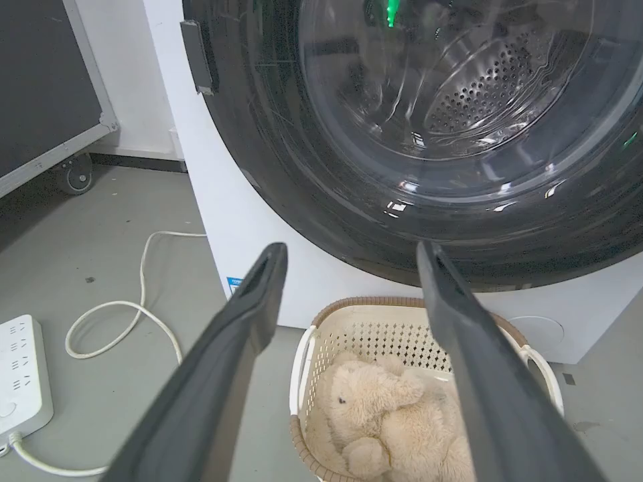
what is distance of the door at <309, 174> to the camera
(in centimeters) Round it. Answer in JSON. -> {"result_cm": 36}
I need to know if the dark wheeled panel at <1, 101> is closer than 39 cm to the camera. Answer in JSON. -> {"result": false}
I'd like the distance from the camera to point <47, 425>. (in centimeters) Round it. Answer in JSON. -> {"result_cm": 53}
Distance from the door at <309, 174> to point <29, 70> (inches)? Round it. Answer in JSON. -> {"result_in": 35}
